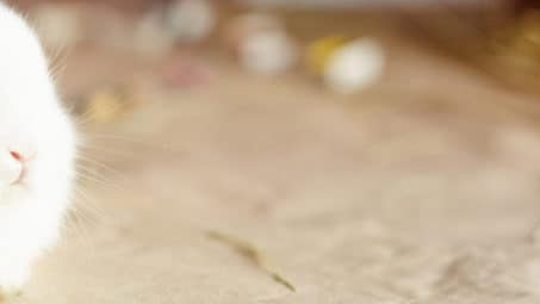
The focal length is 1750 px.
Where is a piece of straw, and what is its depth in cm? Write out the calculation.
Pixel: (252, 254)
Endpoints: (208, 230), (297, 291)
Apparent size = √((297 - 208)² + (291 - 230)²) = 108 px
Actual size ≈ 4.4 cm
Depth = focal length × actual size / apparent size = 1750 × 4.4 / 108 = 71.3 cm
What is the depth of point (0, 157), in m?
0.624
